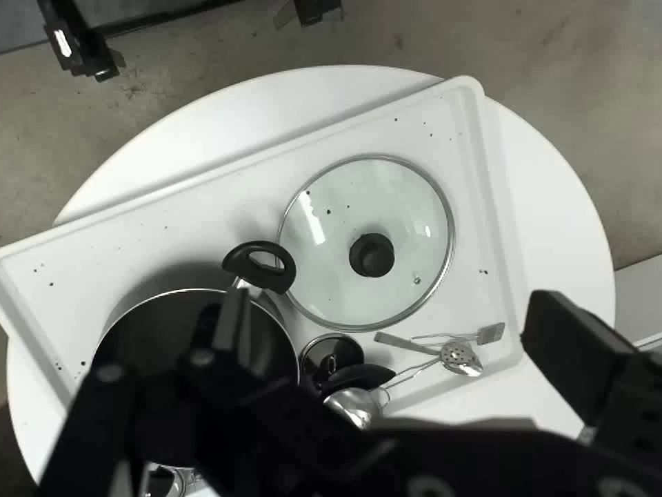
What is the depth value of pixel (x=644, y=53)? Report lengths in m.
1.498

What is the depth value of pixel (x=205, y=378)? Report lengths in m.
0.106

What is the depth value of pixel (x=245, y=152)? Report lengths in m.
0.622

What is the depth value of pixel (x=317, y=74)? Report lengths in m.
0.613

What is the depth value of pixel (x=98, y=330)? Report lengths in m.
0.650

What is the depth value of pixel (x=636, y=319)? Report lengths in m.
1.467

